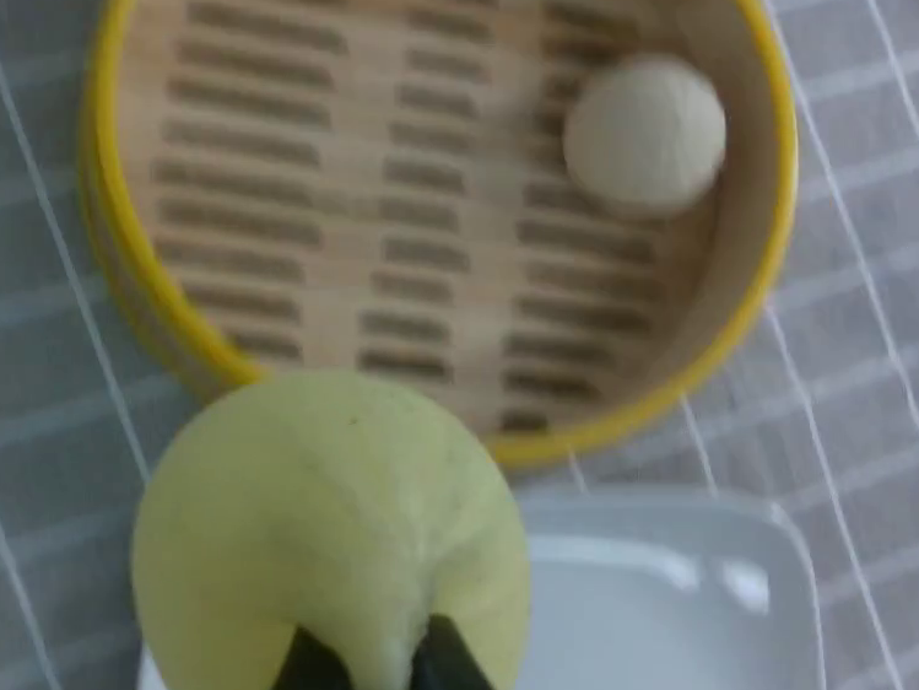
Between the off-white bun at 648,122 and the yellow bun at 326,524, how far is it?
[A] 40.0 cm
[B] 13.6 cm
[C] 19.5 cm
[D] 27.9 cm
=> [D]
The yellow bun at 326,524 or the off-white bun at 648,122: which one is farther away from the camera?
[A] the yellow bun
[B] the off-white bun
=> [B]
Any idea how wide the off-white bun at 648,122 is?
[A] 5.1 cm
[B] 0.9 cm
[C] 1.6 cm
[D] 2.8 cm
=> [A]
